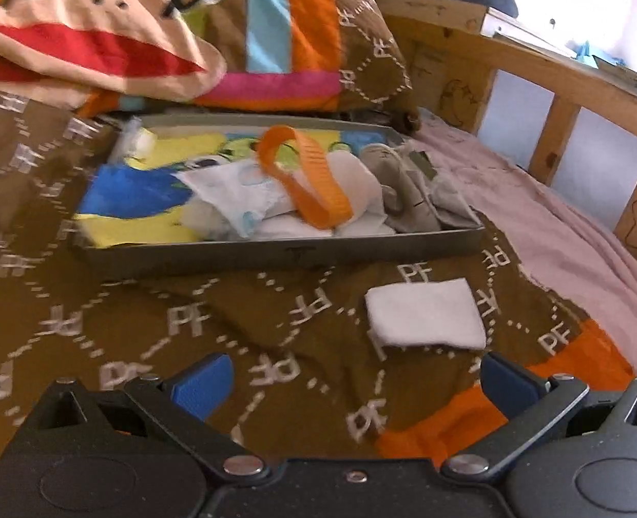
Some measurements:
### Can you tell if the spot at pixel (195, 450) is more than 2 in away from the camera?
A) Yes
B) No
A)

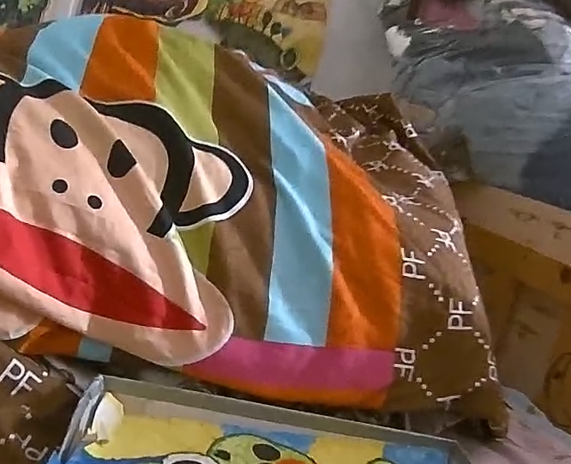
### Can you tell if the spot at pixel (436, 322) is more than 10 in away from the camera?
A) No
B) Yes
B)

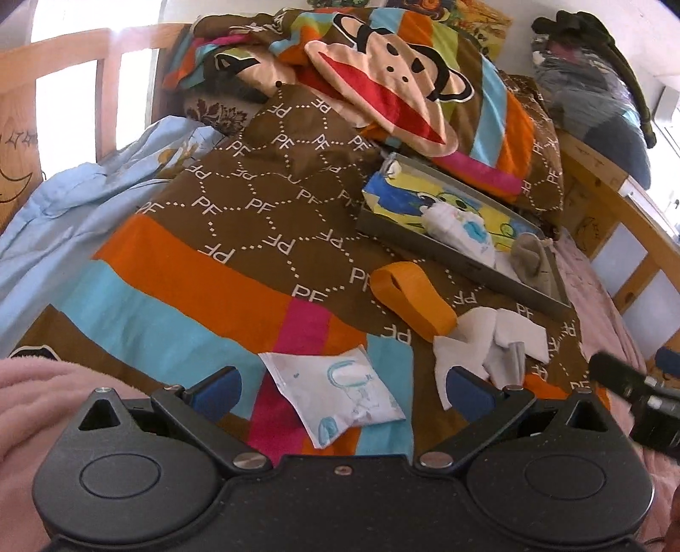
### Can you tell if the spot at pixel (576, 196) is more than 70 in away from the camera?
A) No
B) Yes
A)

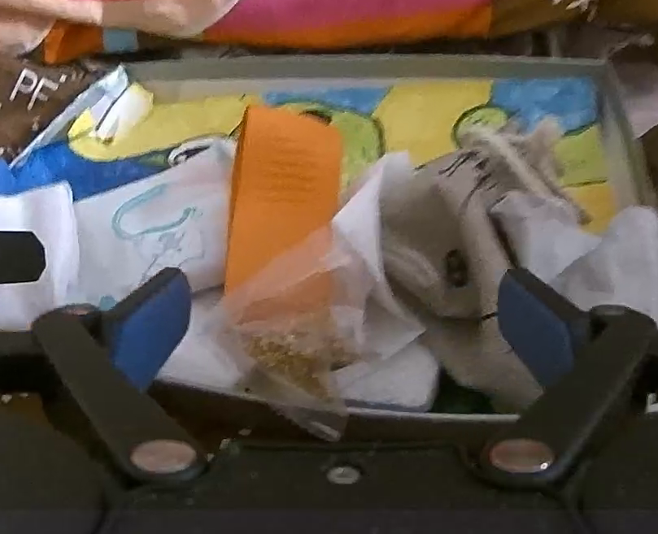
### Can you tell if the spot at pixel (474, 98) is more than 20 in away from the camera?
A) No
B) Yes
A)

